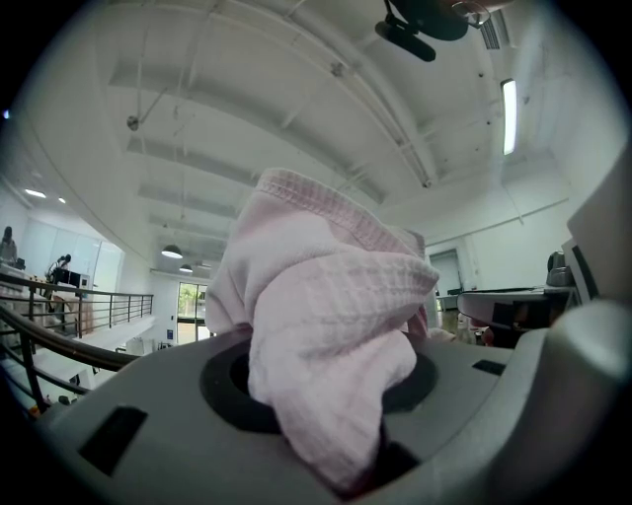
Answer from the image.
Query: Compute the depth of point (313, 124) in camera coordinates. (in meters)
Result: I'd say 1.816 m.
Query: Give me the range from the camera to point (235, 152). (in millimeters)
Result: Depth: 2215 mm.
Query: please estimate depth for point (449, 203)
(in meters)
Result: 2.370 m from the camera.
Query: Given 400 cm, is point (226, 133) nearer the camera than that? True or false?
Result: True.
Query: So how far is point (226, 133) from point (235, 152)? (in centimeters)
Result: Roughly 41.1 cm in a straight line.
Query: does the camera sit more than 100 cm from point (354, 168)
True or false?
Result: True.
